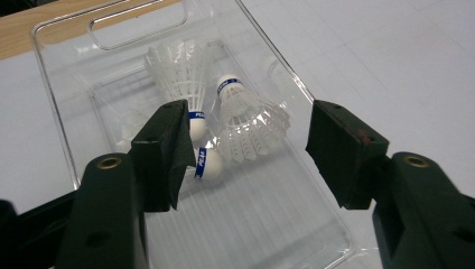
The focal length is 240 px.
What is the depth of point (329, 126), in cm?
9.5
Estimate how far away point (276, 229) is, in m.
0.20
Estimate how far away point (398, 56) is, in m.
0.28
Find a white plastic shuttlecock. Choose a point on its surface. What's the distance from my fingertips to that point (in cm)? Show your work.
Where the fingertips would meet: pixel (248, 124), depth ~ 10.8 cm
White plastic shuttlecock: pixel (254, 119), depth ~ 21.3 cm
Ahead = object depth - fingertip depth = 21.3 - 10.8 = 10.5 cm
Right of the fingertips ~ 1.0 cm
Down from the fingertips ~ -0.9 cm
Straight-line distance = sqrt(ahead**2 + right**2 + down**2) = sqrt(10.5**2 + 1.0**2 + (-0.9)**2) = 10.6 cm
